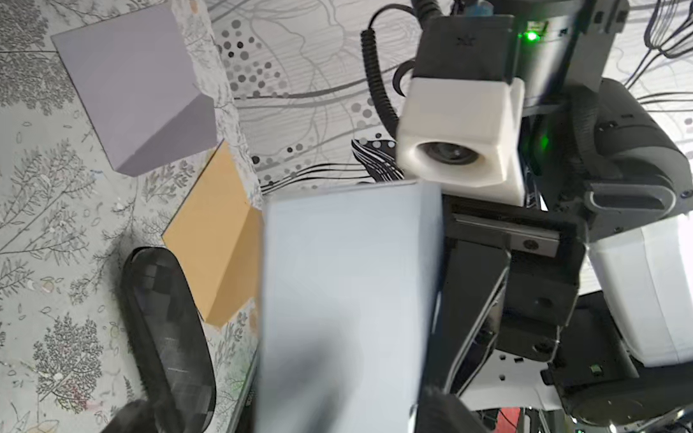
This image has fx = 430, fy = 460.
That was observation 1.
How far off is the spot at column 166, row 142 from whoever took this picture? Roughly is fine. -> Approximately 420 mm
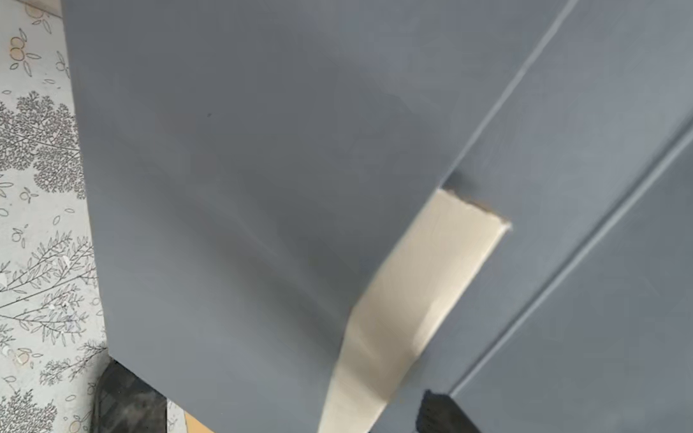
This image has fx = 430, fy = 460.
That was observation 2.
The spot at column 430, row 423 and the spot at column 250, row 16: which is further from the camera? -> The spot at column 430, row 423
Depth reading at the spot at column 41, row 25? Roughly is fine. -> Approximately 290 mm
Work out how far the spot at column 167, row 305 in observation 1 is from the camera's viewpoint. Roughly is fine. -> Approximately 345 mm
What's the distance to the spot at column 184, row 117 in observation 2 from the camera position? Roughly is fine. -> Approximately 79 mm
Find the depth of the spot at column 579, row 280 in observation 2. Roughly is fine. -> Approximately 80 mm
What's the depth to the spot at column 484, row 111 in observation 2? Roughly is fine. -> Approximately 64 mm
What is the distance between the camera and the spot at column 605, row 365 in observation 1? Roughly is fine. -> Approximately 427 mm
